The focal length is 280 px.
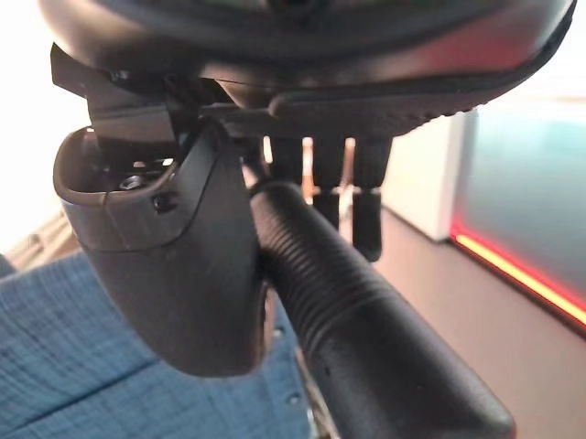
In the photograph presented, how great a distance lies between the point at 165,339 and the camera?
7.1cm

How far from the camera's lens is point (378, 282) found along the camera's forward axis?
0.065 metres

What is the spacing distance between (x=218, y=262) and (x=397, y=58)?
0.179ft

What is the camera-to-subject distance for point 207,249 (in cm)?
6.1

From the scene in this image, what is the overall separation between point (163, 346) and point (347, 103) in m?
0.075

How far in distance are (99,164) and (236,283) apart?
41mm

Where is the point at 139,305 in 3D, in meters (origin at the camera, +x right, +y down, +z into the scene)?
(-0.036, 0.019, 0.065)

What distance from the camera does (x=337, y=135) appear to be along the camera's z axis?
0.087 m

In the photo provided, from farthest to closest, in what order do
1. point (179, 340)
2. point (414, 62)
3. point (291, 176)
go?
1. point (291, 176)
2. point (179, 340)
3. point (414, 62)

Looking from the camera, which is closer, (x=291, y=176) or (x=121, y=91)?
(x=121, y=91)

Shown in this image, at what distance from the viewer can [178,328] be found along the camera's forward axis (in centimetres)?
6.9

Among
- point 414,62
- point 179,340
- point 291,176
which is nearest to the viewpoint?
point 414,62

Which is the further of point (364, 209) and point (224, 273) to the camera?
point (364, 209)

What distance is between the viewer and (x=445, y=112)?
65 millimetres

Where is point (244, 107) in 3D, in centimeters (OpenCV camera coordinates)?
(-1.2, -2.9, 6.8)

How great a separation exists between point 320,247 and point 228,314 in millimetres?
29

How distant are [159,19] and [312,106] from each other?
0.109 ft

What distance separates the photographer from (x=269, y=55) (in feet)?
0.155

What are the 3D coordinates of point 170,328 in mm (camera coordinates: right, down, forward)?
(-30, 25, 69)

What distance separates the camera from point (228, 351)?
75mm

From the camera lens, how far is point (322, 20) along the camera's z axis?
4.3 centimetres
